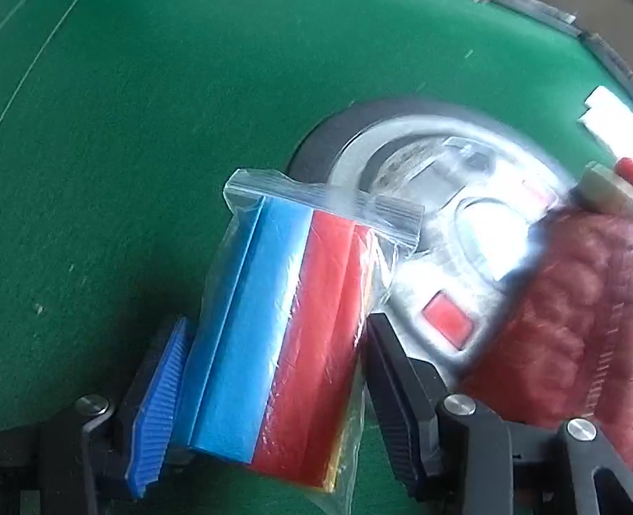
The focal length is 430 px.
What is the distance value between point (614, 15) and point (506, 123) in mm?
1293

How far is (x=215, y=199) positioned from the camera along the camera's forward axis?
175 mm

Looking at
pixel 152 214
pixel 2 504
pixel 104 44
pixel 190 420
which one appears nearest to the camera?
pixel 2 504

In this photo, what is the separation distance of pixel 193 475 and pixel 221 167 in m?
0.13

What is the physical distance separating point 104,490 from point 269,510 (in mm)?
68

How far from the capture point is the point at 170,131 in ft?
0.62

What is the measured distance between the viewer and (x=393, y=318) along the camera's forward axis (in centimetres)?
16.4

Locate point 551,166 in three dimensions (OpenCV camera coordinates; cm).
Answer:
(16.6, -5.8, 26.3)

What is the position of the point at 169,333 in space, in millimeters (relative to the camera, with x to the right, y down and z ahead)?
(-36, 19, 102)

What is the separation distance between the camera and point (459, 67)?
0.31 metres

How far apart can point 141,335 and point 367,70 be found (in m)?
0.22

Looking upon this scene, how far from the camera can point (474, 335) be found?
171mm

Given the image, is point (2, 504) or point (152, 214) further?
point (152, 214)

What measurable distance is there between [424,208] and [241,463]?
0.487 feet

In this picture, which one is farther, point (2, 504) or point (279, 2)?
point (279, 2)

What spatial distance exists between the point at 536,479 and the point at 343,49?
0.28 metres

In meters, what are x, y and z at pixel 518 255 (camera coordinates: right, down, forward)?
(0.104, 0.001, 0.204)

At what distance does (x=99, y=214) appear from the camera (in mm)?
155

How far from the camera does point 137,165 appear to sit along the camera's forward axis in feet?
0.56

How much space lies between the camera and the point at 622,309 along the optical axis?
143 mm

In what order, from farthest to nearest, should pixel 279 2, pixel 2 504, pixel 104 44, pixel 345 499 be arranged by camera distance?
1. pixel 279 2
2. pixel 104 44
3. pixel 345 499
4. pixel 2 504

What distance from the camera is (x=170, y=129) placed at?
18.9cm

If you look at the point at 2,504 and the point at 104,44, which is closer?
the point at 2,504
